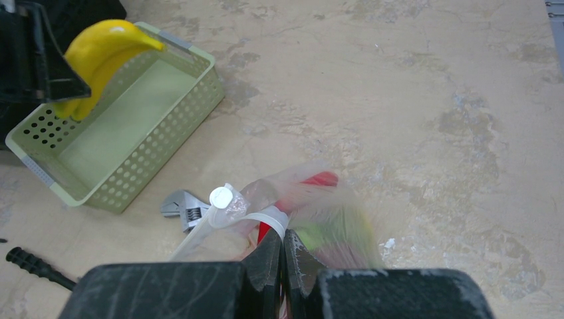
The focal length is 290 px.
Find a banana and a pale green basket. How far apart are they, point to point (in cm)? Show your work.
Banana: pixel (110, 41), depth ≈ 36.3 cm
Pale green basket: pixel (96, 157), depth ≈ 50.6 cm
Offset in the image plane ≈ 18.4 cm
Depth offset = 50.6 - 36.3 = 14.3 cm
Distance = √(offset in the image plane² + depth offset²) = √(18.4² + 14.3²) = 23.3 cm
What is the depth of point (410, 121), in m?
0.45
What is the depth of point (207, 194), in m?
0.45
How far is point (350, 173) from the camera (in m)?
0.43
